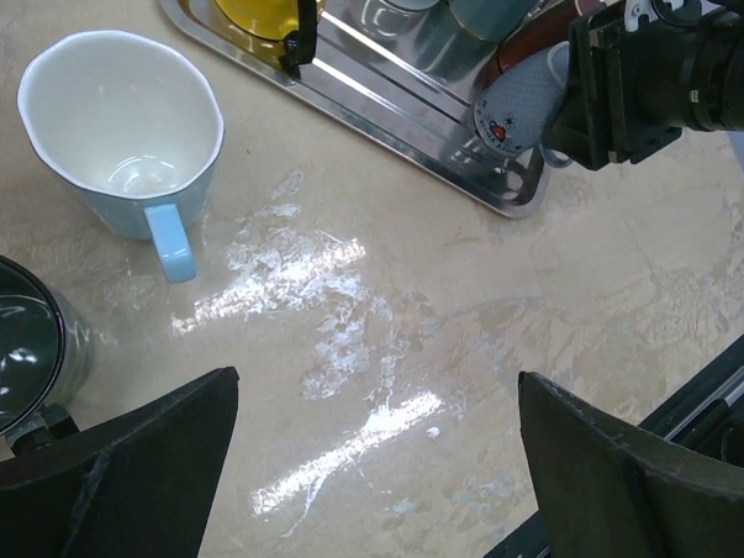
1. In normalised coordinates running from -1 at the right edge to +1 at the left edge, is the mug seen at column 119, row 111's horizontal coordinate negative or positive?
positive
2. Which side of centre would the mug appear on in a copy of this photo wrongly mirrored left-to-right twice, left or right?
left
